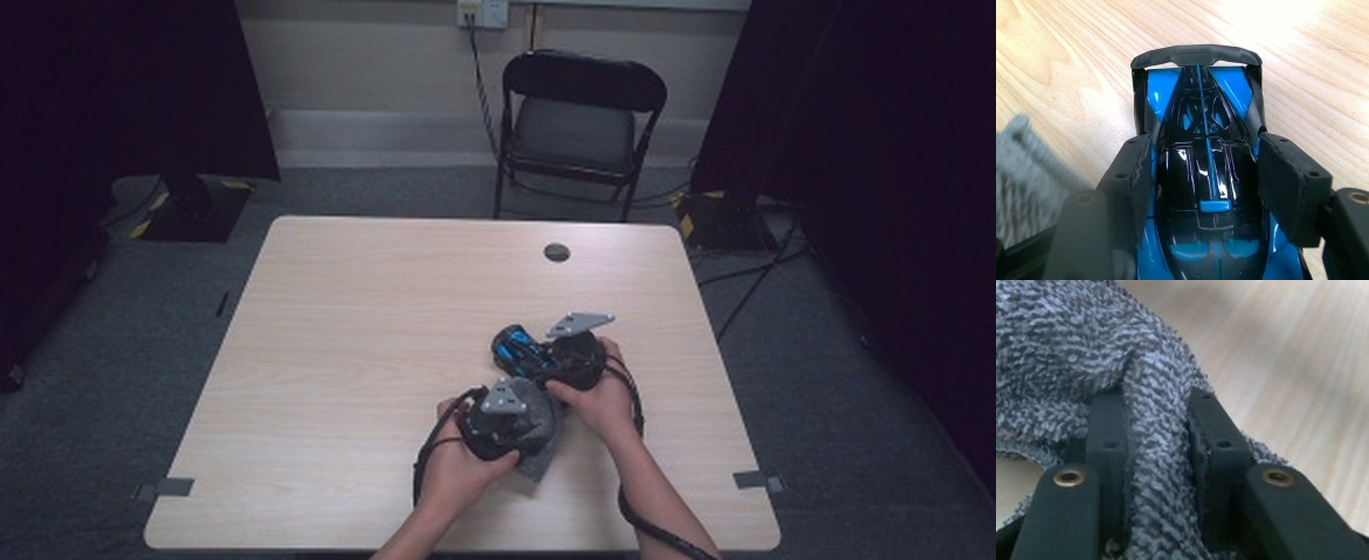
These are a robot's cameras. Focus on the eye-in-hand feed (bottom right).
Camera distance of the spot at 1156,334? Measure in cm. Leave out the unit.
9.6

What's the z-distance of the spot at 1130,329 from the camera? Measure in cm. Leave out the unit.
9.4

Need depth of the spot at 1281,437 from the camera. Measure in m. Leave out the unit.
0.163

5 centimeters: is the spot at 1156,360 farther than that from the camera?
yes

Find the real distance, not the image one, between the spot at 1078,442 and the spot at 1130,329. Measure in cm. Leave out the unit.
3.1

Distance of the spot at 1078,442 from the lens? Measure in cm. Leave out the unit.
8.7

